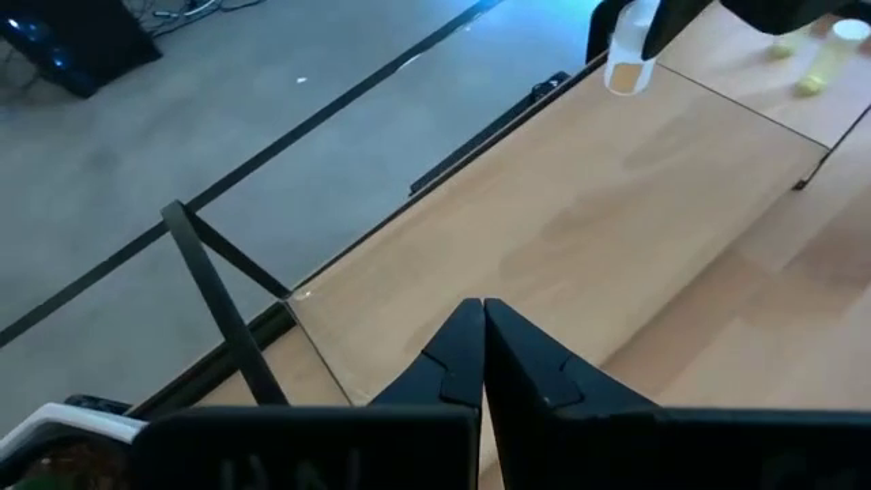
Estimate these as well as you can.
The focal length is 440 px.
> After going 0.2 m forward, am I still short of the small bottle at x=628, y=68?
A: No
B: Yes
B
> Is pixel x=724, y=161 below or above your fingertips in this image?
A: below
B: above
B
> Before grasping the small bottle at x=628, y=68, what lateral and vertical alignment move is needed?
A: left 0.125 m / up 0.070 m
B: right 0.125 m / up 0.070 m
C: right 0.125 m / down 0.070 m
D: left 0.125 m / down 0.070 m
B
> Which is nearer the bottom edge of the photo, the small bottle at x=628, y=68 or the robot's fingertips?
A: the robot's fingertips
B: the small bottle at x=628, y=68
A
